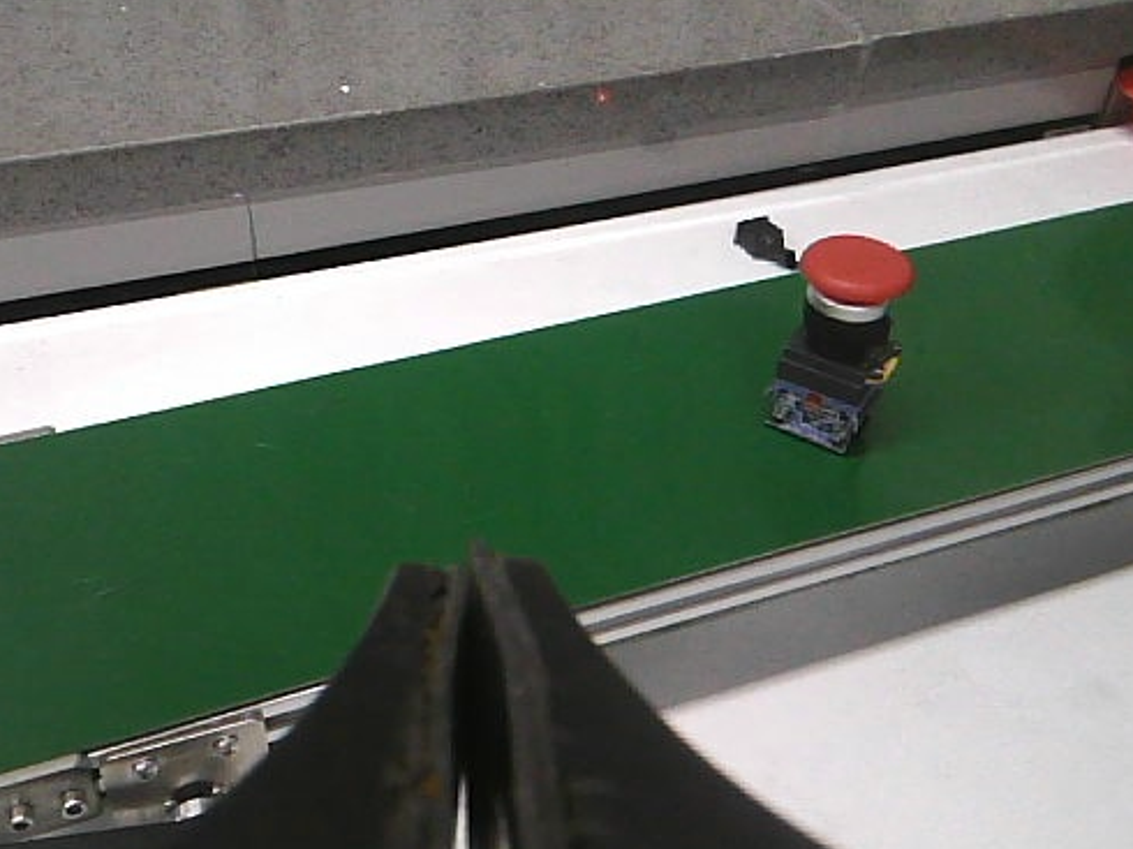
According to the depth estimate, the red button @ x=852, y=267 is 39.9 centimeters from the camera.
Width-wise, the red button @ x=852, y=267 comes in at 3.6 centimeters.
